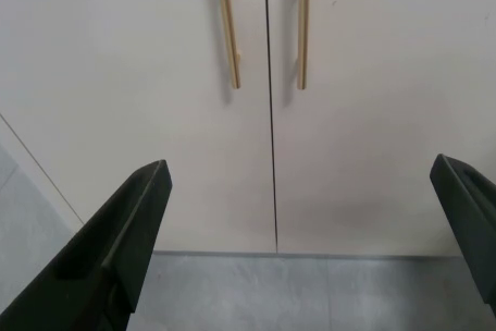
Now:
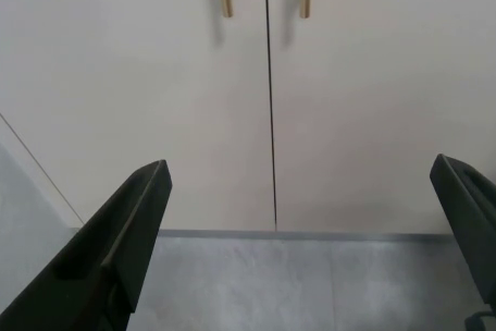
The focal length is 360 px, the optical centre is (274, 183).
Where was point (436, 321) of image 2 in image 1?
out of view
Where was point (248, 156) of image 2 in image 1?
[252, 191]
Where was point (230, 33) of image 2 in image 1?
[238, 97]
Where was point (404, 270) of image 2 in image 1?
[394, 287]
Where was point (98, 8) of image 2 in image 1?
[126, 78]
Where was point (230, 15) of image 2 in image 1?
[238, 85]
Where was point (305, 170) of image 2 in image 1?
[303, 203]
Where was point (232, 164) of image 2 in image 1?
[238, 198]
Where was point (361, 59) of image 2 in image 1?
[352, 116]
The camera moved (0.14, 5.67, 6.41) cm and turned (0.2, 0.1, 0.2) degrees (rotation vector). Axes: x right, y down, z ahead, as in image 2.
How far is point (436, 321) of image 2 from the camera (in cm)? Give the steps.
Same point in image 1: out of view, so can't triangulate
Depth by eye ≈ 68.9 cm
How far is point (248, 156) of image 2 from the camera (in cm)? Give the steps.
Same point in image 1: (252, 191)
Lens distortion: small
Corrected for the turn = (252, 191) rotated by (-0.2, -0.1, -0.2) degrees = (251, 192)
Disparity in y = 192 − 156 = 36 px
Pixels from centre = 192 − 183 = 9 px
Depth = (focal length × move down − pixels from centre × move ahead) ÷ disparity = (360 × 5.67 − 9 × 6.41) ÷ 36 = (2041.2 − 57.69) ÷ 36 = 1983.51 ÷ 36 = 55.1 cm
